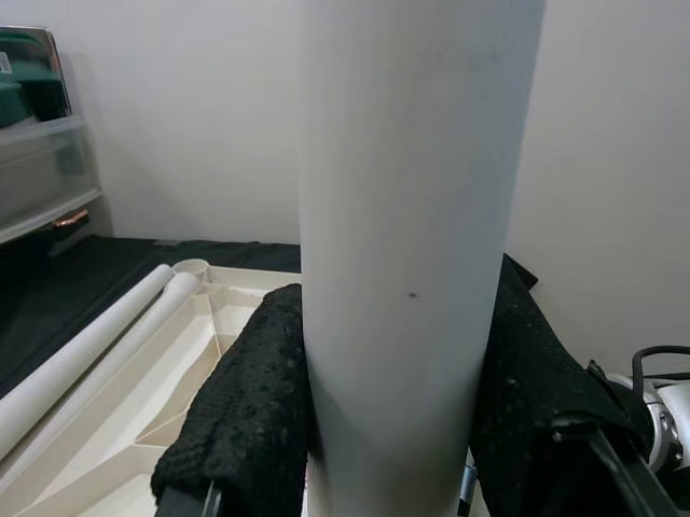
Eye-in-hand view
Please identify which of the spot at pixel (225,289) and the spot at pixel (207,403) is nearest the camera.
From the camera's viewpoint, the closer of the spot at pixel (225,289) and the spot at pixel (207,403) is the spot at pixel (207,403).
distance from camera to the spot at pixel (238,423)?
The scene depth at the spot at pixel (238,423) is 5.5 cm.
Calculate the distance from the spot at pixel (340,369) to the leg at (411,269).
Taking depth into account, the spot at pixel (340,369) and the leg at (411,269) are 1.9 cm apart.
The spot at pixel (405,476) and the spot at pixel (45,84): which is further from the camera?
As for the spot at pixel (405,476) and the spot at pixel (45,84), the farther away is the spot at pixel (45,84).
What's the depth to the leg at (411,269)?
The leg at (411,269) has a depth from the camera of 5.7 cm.
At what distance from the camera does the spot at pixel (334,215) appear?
As far as I can tell, the spot at pixel (334,215) is 5.9 cm from the camera.
